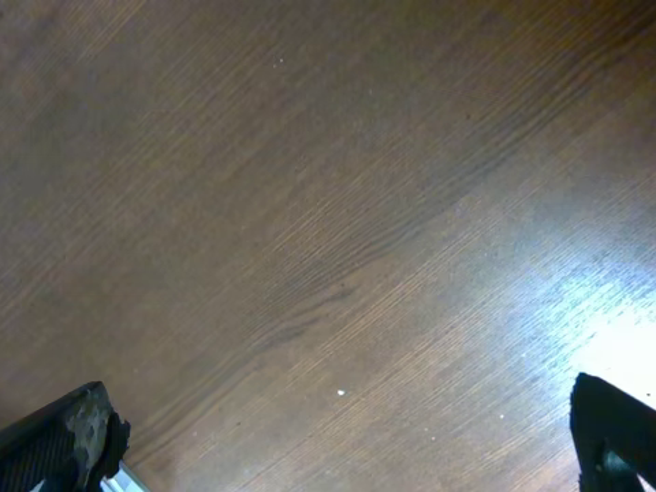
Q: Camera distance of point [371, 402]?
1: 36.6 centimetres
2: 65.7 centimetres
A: 1
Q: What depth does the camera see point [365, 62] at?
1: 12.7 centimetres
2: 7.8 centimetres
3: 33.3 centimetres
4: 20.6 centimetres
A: 3
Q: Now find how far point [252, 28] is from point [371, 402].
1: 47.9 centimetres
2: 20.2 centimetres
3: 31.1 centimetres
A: 3
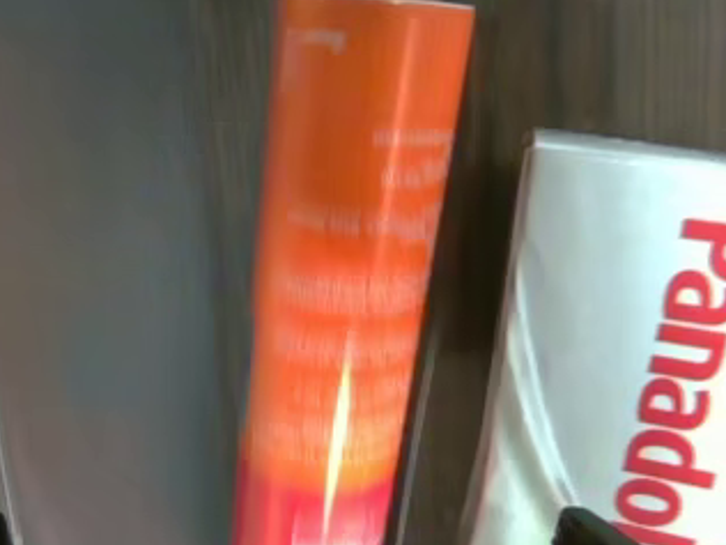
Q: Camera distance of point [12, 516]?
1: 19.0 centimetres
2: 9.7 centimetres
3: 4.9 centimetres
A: 1
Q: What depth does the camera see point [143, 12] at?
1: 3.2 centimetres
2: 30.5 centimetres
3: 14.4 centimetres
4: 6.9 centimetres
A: 3
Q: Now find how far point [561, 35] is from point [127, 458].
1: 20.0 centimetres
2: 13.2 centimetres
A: 2
